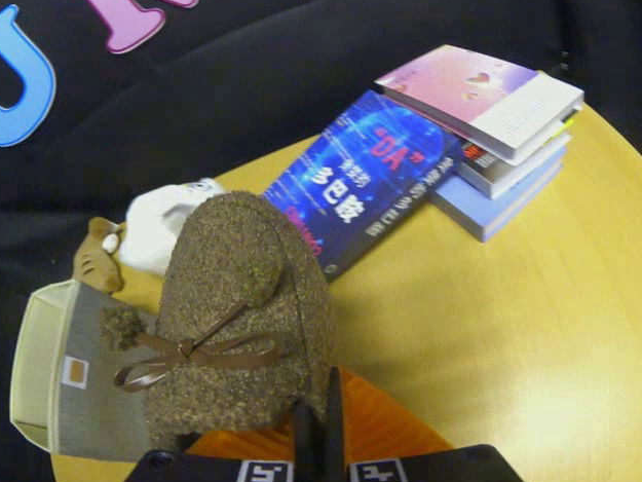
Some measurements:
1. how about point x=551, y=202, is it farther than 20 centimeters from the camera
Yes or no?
yes
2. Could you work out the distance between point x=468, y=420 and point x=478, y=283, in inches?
6.1 inches
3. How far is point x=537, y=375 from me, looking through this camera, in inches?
9.1 inches
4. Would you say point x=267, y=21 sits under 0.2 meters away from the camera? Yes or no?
no
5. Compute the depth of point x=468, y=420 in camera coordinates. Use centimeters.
23.7 centimeters
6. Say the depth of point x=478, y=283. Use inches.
12.3 inches
